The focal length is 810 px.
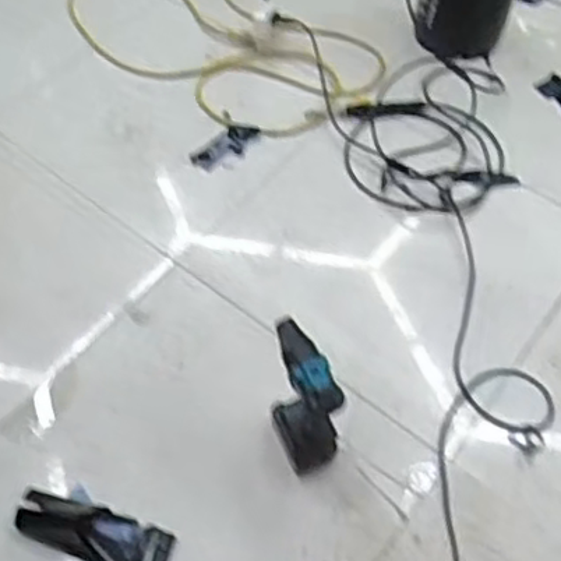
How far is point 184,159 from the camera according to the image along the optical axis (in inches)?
71.46

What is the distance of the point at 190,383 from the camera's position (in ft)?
4.834

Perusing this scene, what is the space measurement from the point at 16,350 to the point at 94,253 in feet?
0.852

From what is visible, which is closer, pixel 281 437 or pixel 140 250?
pixel 281 437

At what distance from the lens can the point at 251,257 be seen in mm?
1715

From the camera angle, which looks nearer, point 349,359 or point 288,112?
point 349,359

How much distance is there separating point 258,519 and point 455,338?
496 mm

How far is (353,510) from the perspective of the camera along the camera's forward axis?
137.2 cm

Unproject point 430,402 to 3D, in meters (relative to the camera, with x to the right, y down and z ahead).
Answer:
(0.258, 0.209, 1.488)

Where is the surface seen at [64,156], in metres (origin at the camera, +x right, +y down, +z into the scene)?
(-0.493, -0.281, 1.811)

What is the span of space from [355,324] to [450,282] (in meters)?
0.210

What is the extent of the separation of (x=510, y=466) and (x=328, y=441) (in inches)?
12.48

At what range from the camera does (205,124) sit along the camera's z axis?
1.880m

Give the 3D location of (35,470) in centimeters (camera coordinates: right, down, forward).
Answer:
(-40.5, 31.3, 135.4)

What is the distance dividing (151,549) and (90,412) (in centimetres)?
25.6

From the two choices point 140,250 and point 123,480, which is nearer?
point 123,480

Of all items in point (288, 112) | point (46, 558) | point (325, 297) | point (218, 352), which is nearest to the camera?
point (46, 558)

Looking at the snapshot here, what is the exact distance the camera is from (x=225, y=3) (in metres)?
2.103

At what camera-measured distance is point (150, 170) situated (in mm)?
1794

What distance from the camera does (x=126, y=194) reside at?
1741 mm

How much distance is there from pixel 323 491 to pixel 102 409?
396mm

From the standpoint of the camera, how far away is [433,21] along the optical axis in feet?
6.371

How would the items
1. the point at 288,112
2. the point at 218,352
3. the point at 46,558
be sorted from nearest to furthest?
1. the point at 46,558
2. the point at 218,352
3. the point at 288,112
